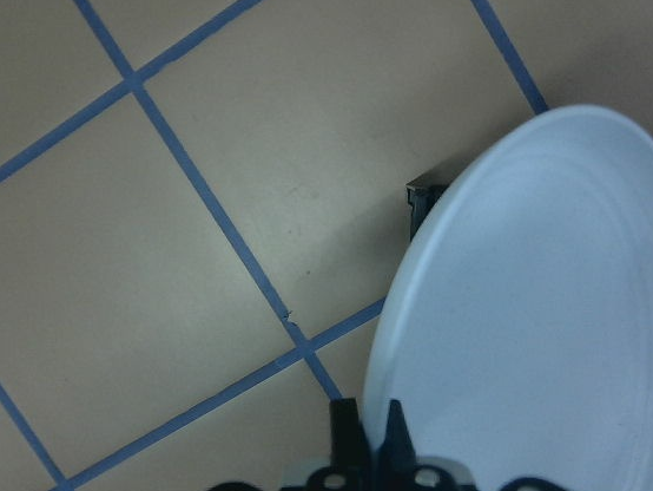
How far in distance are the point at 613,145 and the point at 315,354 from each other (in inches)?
10.82

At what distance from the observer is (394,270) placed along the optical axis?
0.41 m

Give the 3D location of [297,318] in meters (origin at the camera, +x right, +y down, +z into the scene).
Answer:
(-0.022, 0.055, 0.419)

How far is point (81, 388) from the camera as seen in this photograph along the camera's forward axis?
44.1cm

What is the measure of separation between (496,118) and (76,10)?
315 mm

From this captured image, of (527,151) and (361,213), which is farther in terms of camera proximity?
(361,213)

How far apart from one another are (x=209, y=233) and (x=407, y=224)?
149 millimetres

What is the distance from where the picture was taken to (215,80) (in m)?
0.40

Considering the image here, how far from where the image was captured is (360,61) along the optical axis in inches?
15.21

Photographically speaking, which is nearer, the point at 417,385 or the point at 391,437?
the point at 391,437

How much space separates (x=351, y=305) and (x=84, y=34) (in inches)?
11.07

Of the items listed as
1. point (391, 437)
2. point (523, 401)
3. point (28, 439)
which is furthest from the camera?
point (28, 439)

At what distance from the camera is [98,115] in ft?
1.33

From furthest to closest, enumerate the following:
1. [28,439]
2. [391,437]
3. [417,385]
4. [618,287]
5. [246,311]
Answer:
[28,439] → [246,311] → [618,287] → [417,385] → [391,437]

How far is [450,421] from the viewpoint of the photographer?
0.20 m

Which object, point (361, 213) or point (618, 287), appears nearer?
point (618, 287)

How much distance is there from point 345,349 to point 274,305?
65mm

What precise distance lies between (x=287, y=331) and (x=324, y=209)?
98 mm

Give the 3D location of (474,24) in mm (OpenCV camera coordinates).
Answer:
(102, -153, 377)

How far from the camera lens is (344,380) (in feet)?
1.39

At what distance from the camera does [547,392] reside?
0.750 ft

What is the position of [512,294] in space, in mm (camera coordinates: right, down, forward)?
(70, 18, 208)

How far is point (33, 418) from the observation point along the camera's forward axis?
0.45 m
